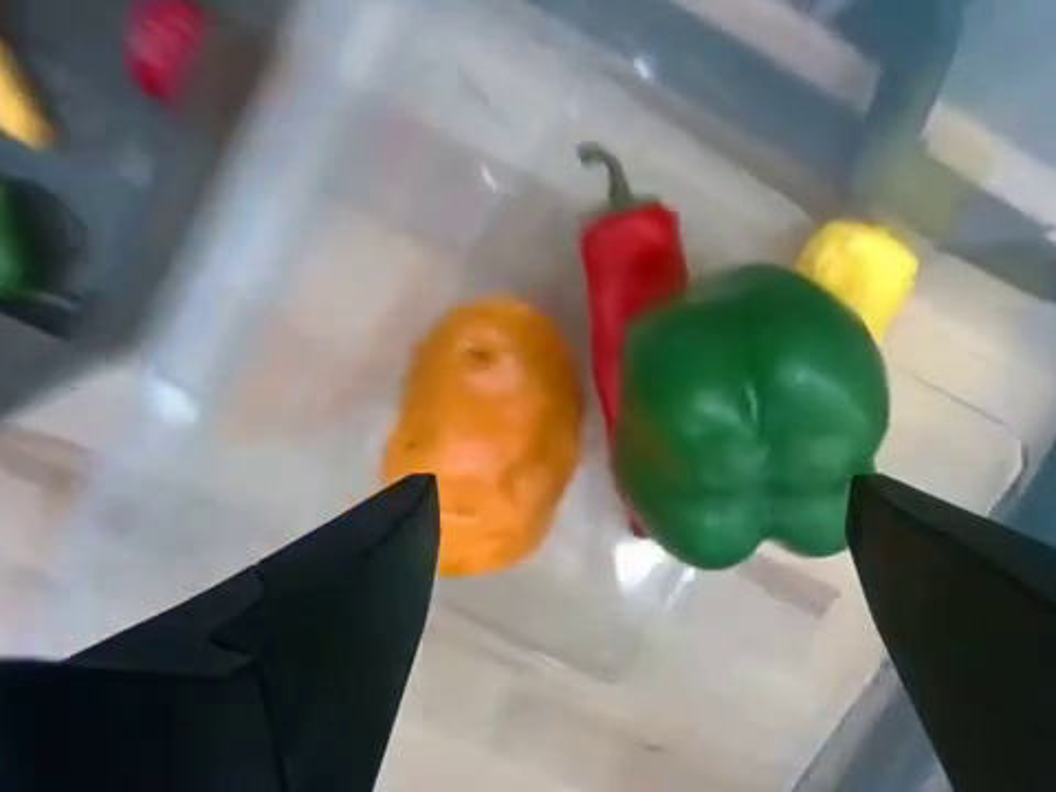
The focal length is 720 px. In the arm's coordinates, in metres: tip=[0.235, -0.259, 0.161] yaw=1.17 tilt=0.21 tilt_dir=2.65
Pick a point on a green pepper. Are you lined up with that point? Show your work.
Green pepper: pixel (753, 419)
Going straight down, the gripper lands at: (629, 413)
Offset right in the picture: about 0.028 m
Offset up in the picture: about 0.003 m
Picture right, in the arm's axes = (cos(yaw), sin(yaw)) = (cos(1.17), sin(1.17)) = (0.390, 0.921)
Picture up, in the arm's axes = (-sin(yaw), cos(yaw)) = (-0.921, 0.390)
Move = offset right * picture right + offset up * picture up = 0.028 * (0.390, 0.921) + 0.003 * (-0.921, 0.390) = (0.008, 0.027) m
Goal = tip + move = (0.235, -0.259) + (0.008, 0.027) = (0.243, -0.232) m
Length of the move = sqrt(0.008^2 + 0.027^2) = 0.028 m
Lined up (within 0.02 m)? 0.028 >= 0.02, so no
